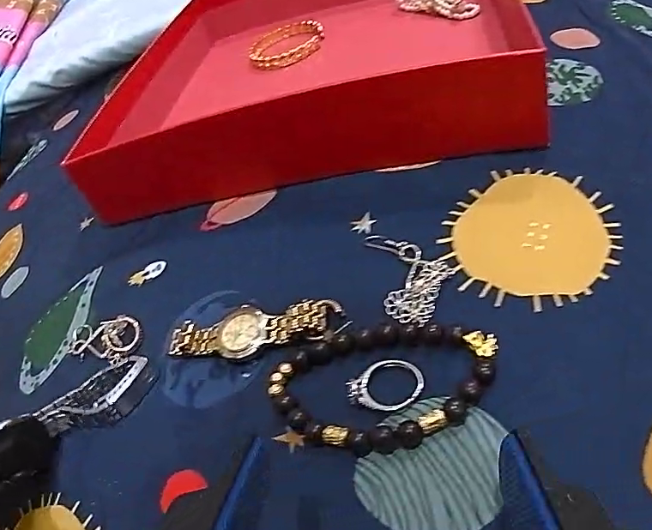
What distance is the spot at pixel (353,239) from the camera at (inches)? Approximately 8.6 inches.
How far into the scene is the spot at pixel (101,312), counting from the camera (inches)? That's 9.7 inches.
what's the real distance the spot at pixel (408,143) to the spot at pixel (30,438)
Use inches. Somewhere around 8.0 inches.
